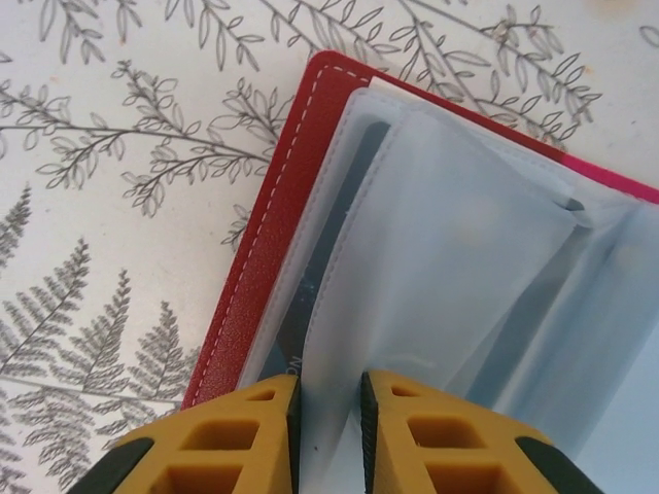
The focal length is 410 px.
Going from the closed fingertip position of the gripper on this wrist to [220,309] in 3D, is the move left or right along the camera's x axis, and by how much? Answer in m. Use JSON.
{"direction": "left", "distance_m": 0.028}

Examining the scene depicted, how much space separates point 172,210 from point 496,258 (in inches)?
3.03

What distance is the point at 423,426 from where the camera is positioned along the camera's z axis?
72mm

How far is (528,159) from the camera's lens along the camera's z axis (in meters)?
0.090

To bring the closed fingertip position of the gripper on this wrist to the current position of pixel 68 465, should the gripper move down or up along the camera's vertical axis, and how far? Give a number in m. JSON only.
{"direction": "down", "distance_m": 0.027}

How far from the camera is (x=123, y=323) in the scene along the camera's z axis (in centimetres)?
10.4

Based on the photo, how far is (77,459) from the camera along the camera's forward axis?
111 millimetres

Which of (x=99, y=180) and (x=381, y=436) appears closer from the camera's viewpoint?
(x=381, y=436)

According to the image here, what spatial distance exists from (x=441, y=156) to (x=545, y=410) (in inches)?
2.65

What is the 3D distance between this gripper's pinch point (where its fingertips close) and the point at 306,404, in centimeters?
0.7

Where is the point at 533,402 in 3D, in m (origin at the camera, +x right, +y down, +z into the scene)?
(0.050, 0.038, 0.099)

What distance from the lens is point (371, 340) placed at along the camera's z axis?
0.092m

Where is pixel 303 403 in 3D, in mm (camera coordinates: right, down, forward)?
(-6, 36, 93)

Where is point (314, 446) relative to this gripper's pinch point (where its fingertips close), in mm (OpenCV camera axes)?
(-4, 13, 2)

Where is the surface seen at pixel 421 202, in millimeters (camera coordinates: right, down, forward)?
(20, -10, 88)

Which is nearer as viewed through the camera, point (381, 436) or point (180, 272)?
point (381, 436)

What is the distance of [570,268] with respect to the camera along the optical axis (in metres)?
0.092

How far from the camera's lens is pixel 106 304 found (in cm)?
10.3

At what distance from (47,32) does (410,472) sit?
0.117m

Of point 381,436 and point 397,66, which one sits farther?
point 397,66

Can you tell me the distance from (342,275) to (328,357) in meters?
0.019

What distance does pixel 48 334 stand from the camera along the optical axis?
4.15 inches

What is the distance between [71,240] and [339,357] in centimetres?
7.2

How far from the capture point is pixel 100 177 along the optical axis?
0.098m

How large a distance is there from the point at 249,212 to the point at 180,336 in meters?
0.037
